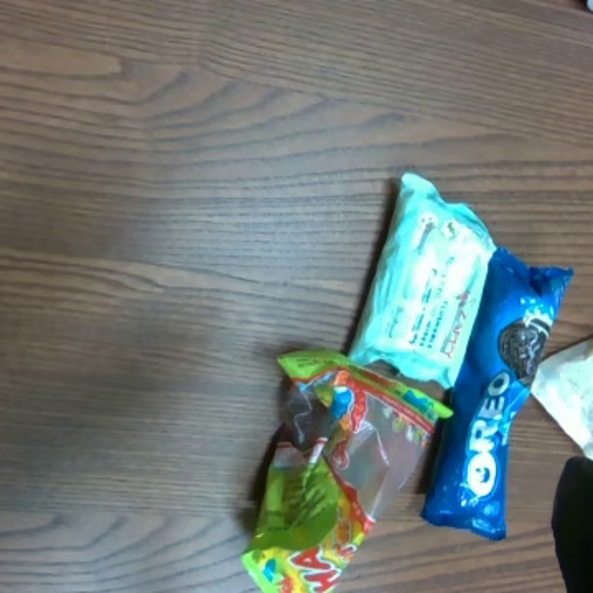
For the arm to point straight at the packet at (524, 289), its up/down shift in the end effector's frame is 73 millimetres down.
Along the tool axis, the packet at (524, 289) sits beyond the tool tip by 240 millimetres.
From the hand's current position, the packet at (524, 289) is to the right.
